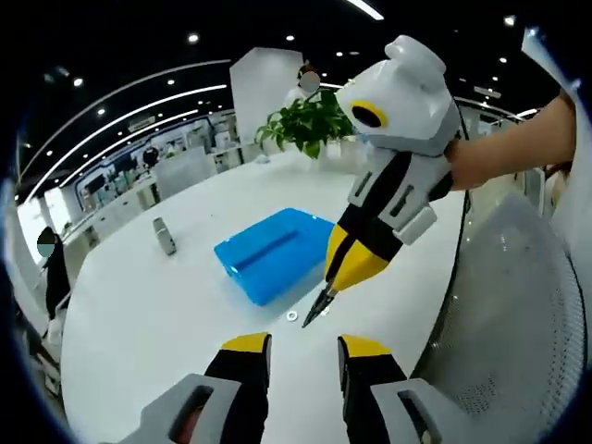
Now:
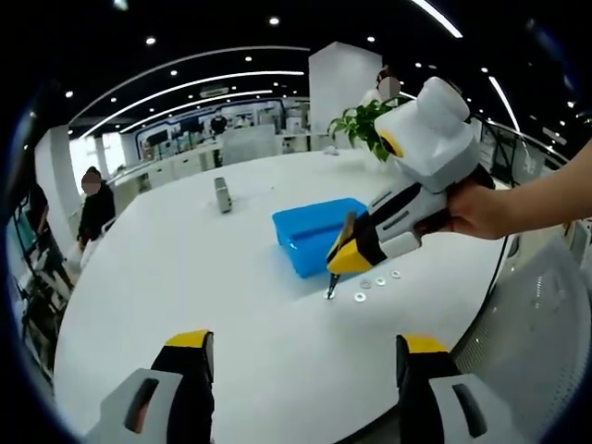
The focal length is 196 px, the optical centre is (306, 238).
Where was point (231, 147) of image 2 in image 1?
[167, 177]
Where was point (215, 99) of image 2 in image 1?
[144, 130]
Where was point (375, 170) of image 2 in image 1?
[308, 170]
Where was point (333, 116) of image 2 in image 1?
[258, 124]
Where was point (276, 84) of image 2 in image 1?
[200, 102]
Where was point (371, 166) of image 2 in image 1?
[304, 166]
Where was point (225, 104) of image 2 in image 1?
[154, 133]
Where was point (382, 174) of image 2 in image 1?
[318, 171]
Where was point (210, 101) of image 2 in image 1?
[139, 134]
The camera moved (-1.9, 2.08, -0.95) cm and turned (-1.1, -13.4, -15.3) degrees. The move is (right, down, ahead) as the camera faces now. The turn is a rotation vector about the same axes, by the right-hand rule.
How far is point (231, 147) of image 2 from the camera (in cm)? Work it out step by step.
In image 1: (167, 177)
Lens distortion: too large to triangulate
Depth by eye ≈ 135.5 cm
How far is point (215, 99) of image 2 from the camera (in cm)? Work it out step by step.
In image 1: (144, 130)
Lens distortion: too large to triangulate
Depth by eye ≈ 315.0 cm
